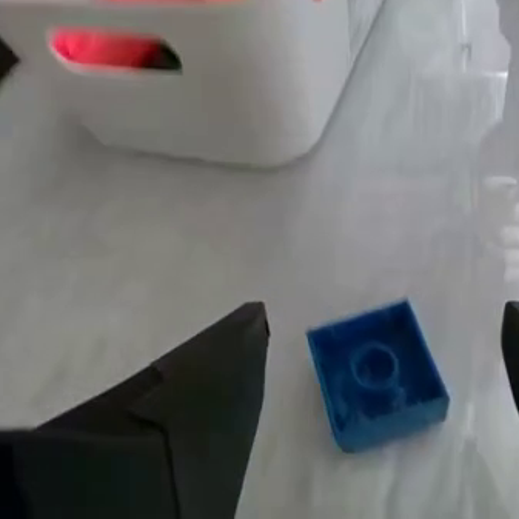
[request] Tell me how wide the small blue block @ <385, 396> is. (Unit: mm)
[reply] Approximately 32 mm.
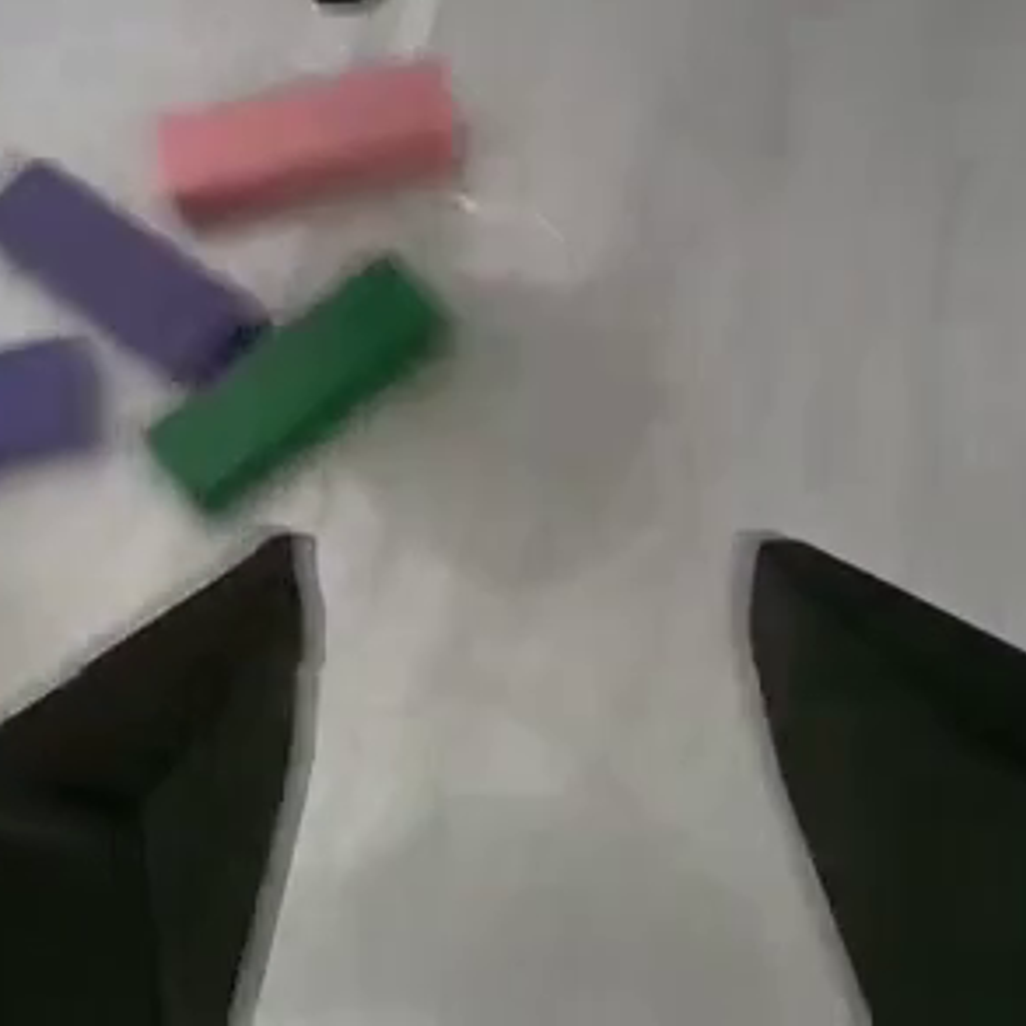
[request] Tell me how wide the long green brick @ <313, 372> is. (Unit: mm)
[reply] Approximately 27 mm.
